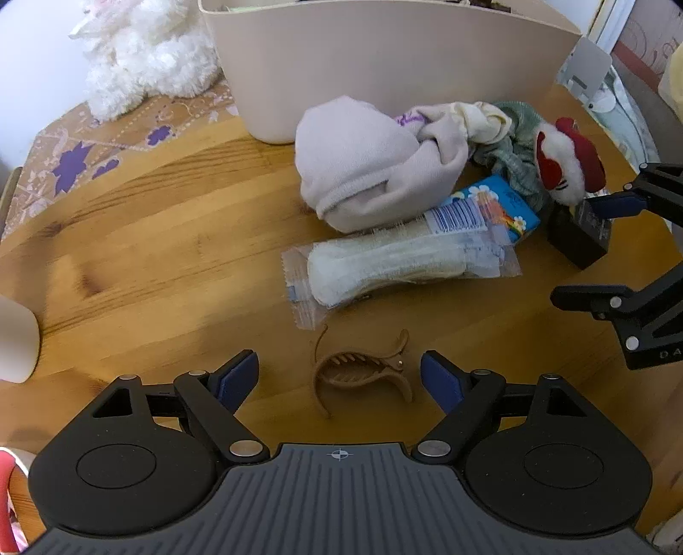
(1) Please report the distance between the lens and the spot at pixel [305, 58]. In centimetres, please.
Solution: 13.9 centimetres
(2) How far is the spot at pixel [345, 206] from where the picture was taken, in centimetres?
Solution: 15.2 centimetres
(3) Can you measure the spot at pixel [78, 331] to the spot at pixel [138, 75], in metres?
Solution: 0.231 metres
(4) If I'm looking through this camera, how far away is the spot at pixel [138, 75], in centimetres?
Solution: 19.9 centimetres
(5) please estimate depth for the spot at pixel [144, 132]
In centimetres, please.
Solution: 22.3 centimetres
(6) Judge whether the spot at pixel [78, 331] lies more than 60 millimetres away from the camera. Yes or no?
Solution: Yes
